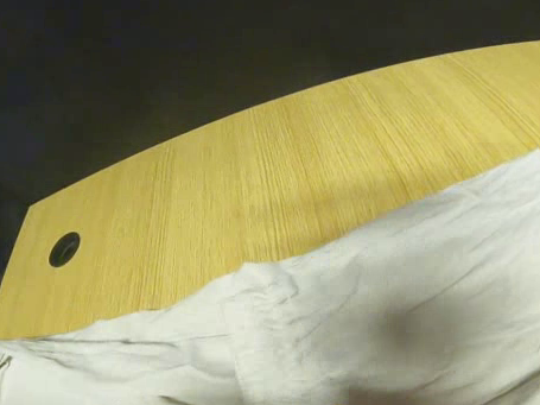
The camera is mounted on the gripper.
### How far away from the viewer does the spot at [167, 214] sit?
Approx. 447 mm.

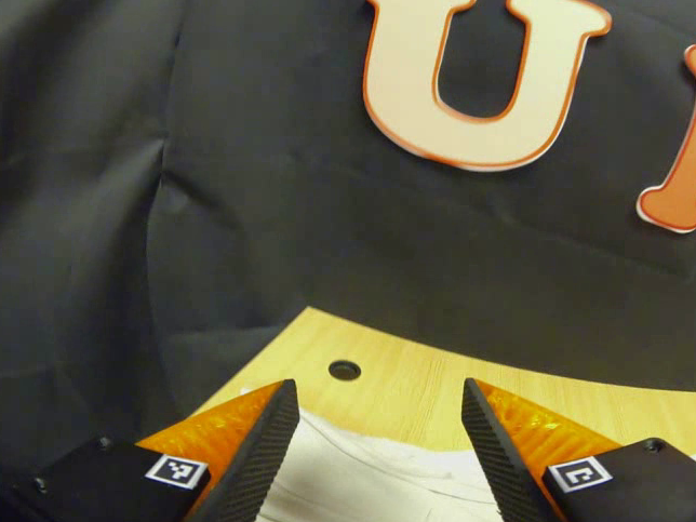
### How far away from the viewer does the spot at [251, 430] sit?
Approx. 102 mm.

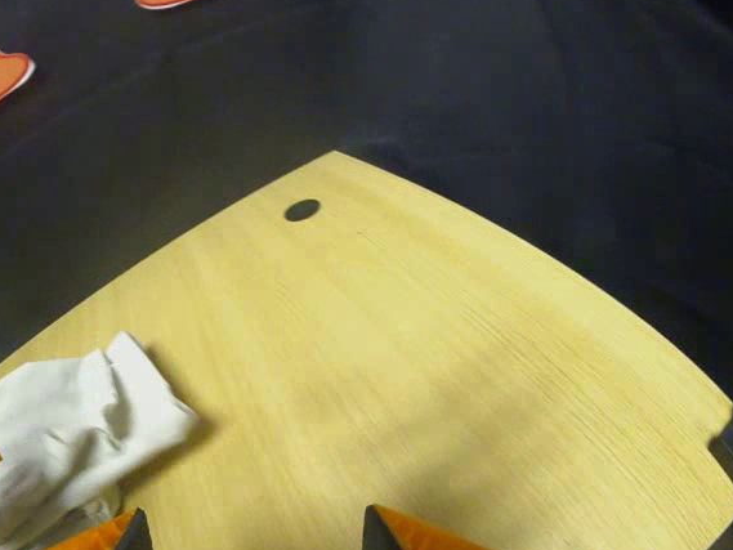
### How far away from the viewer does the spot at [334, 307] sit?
Approx. 414 mm.

